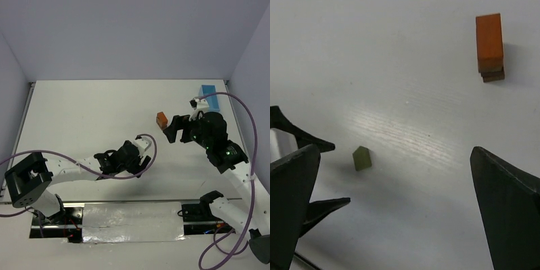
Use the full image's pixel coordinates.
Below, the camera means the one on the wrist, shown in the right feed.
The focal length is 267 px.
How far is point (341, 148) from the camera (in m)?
0.429
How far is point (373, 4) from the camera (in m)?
0.481
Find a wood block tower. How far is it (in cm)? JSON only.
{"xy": [490, 47], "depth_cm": 31.8}
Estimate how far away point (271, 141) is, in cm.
20.6
